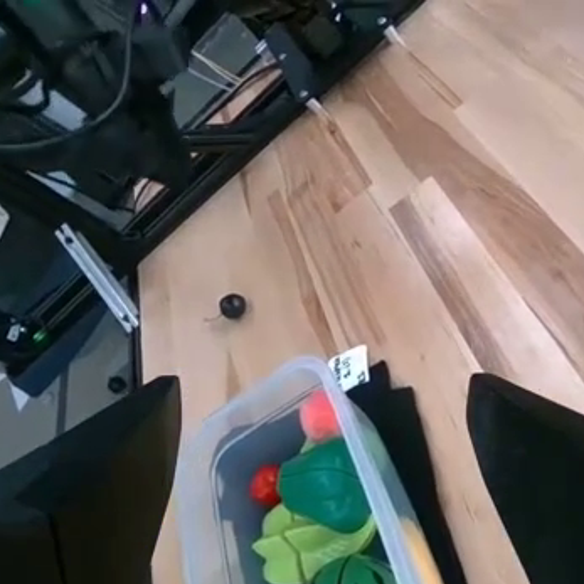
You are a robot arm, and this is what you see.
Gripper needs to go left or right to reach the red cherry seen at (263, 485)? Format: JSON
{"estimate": "left"}

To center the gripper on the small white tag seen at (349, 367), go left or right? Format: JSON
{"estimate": "right"}

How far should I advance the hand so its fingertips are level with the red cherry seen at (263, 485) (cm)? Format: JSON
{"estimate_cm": 19.3}

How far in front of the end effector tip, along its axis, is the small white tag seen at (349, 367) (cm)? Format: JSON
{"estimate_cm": 26.1}

